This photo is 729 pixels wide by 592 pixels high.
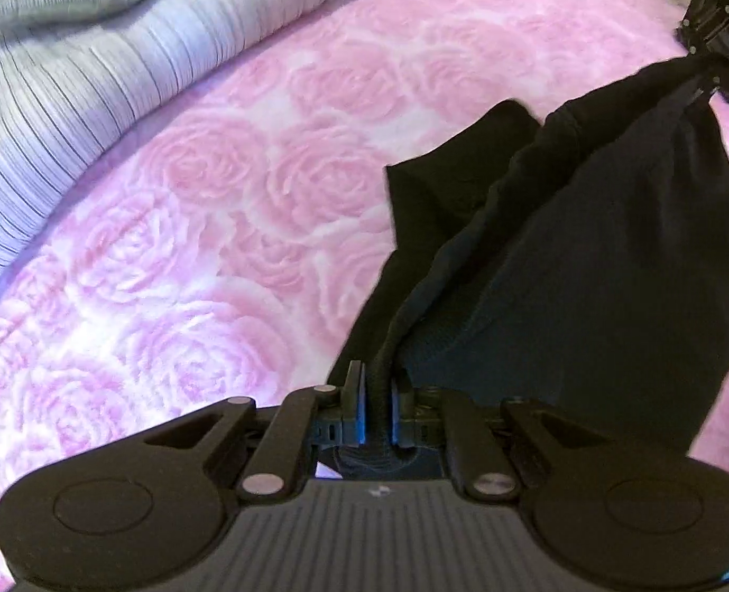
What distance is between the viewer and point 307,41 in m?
0.395

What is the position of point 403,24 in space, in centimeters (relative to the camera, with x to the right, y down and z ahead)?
(4.7, -36.1, 43.4)

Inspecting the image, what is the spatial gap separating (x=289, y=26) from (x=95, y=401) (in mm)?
454

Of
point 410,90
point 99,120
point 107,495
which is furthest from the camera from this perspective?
point 410,90

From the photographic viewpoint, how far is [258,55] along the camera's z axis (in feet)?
1.231

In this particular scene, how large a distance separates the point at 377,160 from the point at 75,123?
296 millimetres

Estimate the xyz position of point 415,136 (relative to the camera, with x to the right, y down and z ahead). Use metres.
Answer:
(0.051, -0.164, 0.382)

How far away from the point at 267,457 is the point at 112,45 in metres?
0.386

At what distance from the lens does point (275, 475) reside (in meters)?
0.067

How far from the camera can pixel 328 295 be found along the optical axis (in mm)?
322

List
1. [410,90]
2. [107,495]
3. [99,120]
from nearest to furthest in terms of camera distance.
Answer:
1. [107,495]
2. [99,120]
3. [410,90]

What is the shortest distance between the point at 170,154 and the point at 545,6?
0.631m

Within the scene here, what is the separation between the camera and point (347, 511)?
5.8 cm

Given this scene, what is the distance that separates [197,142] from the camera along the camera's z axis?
330mm

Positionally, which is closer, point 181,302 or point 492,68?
point 181,302

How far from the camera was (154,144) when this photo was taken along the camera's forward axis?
12.78 inches

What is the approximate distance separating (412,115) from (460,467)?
0.395 metres

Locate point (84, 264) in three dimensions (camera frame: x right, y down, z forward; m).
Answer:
(-0.249, -0.027, 0.286)

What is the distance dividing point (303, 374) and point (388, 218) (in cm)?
15.4

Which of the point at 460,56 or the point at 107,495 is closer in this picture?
the point at 107,495

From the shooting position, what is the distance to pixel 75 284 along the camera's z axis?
11.06 inches

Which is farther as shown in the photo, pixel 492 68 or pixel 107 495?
pixel 492 68

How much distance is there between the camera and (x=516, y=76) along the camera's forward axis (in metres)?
0.422
